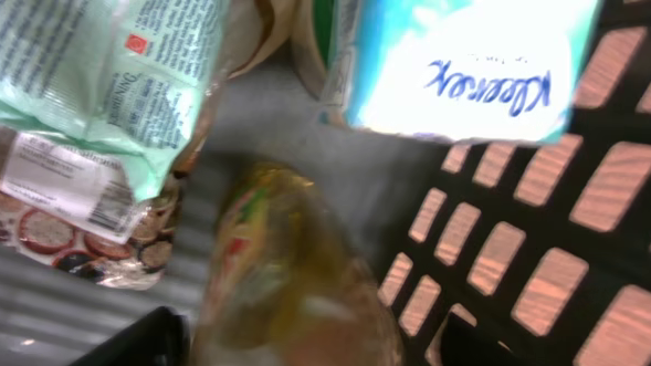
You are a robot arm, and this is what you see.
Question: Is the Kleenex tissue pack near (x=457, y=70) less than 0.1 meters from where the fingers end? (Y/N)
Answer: Y

